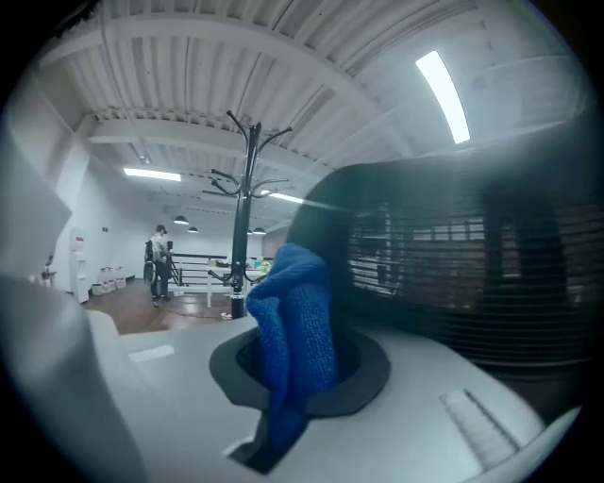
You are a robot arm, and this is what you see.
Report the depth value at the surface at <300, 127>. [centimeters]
The surface at <300, 127> sits about 184.7 centimeters away.
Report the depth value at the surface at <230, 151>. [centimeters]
The surface at <230, 151> sits about 190.4 centimeters away.
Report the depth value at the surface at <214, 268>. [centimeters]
The surface at <214, 268> sits about 294.2 centimeters away.
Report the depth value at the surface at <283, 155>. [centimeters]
The surface at <283, 155> sits about 233.7 centimeters away.
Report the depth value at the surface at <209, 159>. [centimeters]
The surface at <209, 159> sits about 248.7 centimeters away.
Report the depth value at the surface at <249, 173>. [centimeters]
The surface at <249, 173> sits about 50.6 centimeters away.
